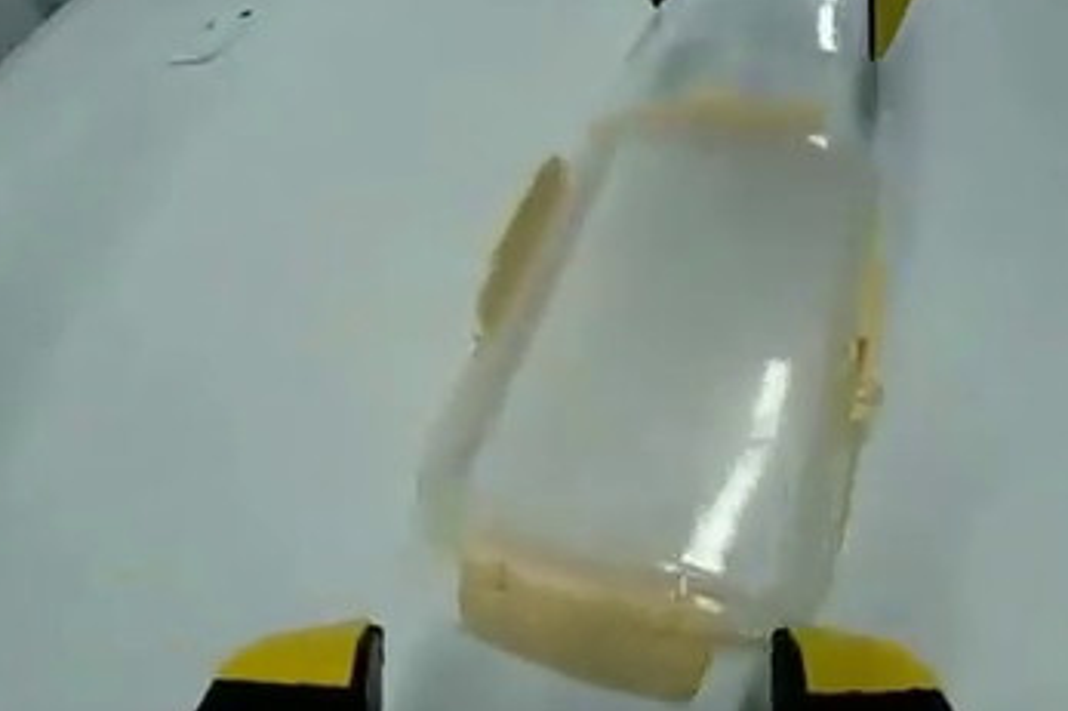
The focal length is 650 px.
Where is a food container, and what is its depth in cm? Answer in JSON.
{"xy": [635, 484], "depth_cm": 16.6}
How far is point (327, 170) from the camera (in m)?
0.26
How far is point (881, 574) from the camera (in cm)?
14.3
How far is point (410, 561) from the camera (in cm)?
16.2
